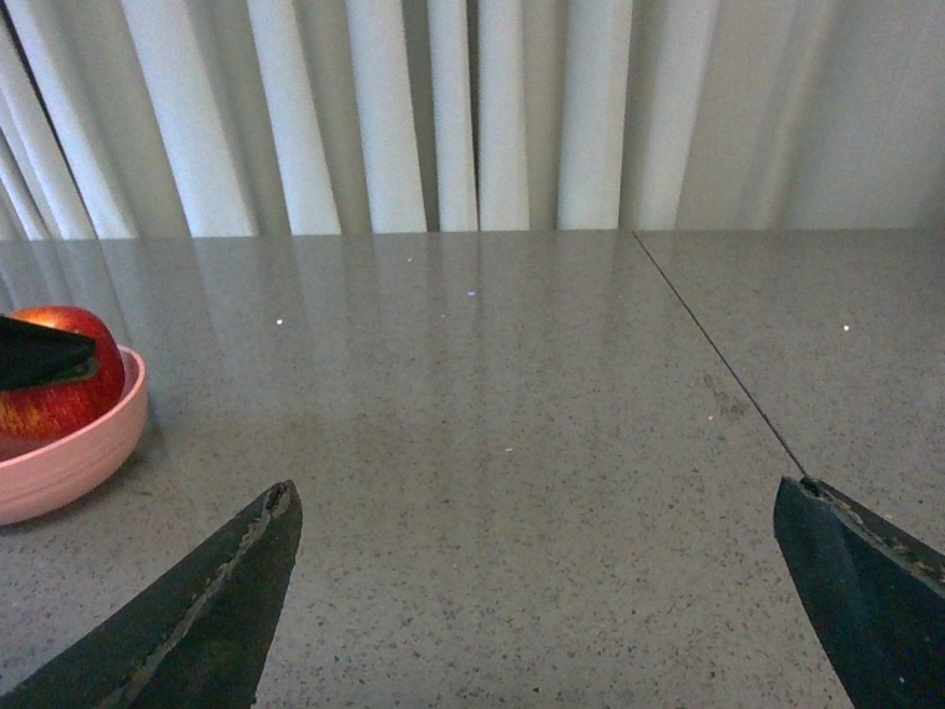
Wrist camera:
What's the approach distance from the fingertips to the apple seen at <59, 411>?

181 mm

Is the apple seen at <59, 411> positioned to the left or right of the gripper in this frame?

Left

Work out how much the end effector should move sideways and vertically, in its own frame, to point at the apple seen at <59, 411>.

230 mm to the left; 110 mm down

